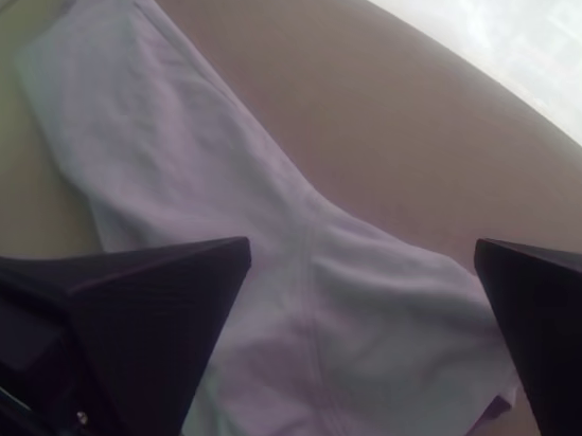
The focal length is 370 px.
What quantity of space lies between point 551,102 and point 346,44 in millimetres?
340

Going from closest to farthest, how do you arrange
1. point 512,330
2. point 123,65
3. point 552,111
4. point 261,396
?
point 512,330, point 261,396, point 123,65, point 552,111

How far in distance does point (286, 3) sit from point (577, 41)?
1.243 ft

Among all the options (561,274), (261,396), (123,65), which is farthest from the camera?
(123,65)

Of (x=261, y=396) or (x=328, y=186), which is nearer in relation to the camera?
(x=261, y=396)

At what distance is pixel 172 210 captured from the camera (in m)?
0.26

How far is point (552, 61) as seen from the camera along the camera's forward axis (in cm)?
36.9

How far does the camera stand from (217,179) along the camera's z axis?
278 mm

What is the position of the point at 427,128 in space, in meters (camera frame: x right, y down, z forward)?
(0.115, -0.075, 0.286)

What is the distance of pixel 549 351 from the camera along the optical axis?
0.06m

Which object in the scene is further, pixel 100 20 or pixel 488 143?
pixel 100 20

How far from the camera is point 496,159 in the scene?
0.893 ft

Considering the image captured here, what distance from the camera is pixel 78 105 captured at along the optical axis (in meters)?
0.30

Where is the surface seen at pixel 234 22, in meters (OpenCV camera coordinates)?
(-0.067, -0.200, 0.341)

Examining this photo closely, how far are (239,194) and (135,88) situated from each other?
155 mm

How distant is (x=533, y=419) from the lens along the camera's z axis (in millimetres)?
198

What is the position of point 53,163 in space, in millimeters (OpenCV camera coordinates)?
(-234, -39, 297)

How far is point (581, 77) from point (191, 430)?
58.2cm

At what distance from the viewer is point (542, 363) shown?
0.07m

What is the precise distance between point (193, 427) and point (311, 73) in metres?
0.30

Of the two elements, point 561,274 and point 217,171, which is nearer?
point 561,274

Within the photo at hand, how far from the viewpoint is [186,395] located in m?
0.08

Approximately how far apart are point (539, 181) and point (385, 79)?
0.17 meters
